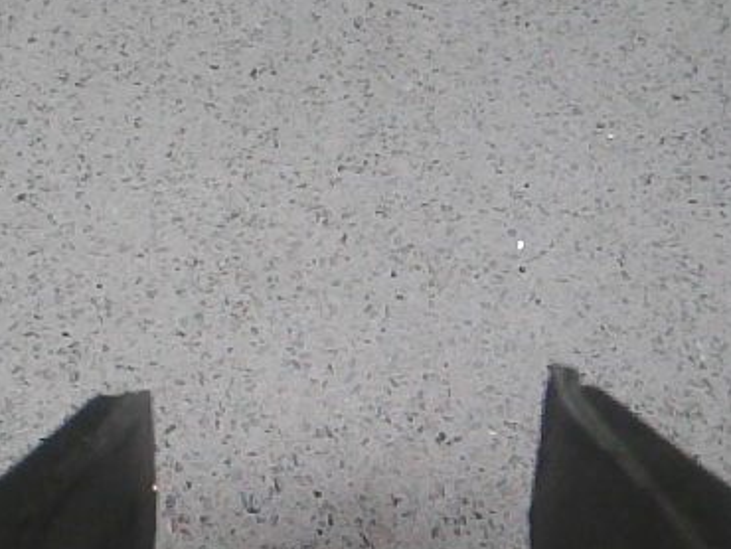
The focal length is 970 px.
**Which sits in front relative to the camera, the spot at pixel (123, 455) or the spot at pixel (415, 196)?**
The spot at pixel (123, 455).

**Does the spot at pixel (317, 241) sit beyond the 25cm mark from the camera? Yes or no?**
Yes.

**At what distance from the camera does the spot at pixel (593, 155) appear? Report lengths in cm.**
33.0cm.

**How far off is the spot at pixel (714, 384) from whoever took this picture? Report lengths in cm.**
29.5cm.

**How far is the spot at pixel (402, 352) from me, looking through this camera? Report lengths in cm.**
29.2cm.

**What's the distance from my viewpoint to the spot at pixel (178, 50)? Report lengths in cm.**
33.8cm.

